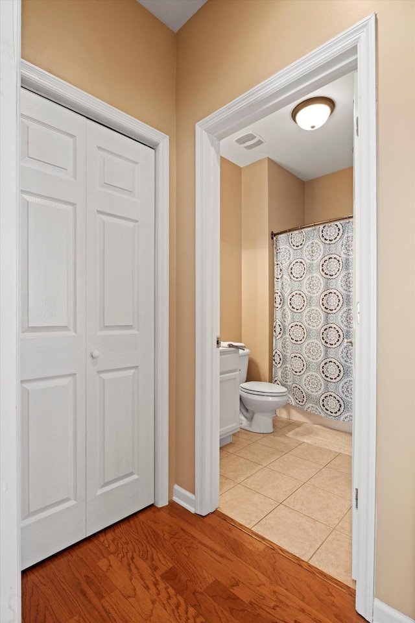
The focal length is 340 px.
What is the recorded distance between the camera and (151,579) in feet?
4.49

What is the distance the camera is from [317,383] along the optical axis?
3.29 m

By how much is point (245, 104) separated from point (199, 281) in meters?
0.87

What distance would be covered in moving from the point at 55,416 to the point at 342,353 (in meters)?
2.51

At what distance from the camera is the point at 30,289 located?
1435mm

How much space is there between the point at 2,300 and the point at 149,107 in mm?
1549

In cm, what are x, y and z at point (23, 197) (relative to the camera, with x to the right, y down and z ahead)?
(-76, -47, 141)

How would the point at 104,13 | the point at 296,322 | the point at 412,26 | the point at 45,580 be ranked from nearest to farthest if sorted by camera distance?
the point at 412,26 < the point at 45,580 < the point at 104,13 < the point at 296,322

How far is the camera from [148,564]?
1.45 meters

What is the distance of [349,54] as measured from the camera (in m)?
1.29

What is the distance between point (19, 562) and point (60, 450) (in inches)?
28.4

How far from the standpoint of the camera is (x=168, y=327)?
1953 millimetres

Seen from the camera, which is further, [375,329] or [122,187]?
[122,187]

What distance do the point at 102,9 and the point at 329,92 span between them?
1.66 metres

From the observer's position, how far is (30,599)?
127cm

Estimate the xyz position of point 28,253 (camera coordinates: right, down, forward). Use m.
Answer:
(-0.74, -0.24, 1.43)

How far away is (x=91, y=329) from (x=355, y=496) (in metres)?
1.32

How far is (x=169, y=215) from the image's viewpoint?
1949mm

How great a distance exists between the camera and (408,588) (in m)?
1.12

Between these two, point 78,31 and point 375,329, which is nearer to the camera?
point 375,329

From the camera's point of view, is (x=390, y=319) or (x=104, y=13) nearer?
(x=390, y=319)

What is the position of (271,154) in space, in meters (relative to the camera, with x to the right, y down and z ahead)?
(0.65, -1.60, 3.49)

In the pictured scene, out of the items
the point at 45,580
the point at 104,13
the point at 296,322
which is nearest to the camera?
the point at 45,580
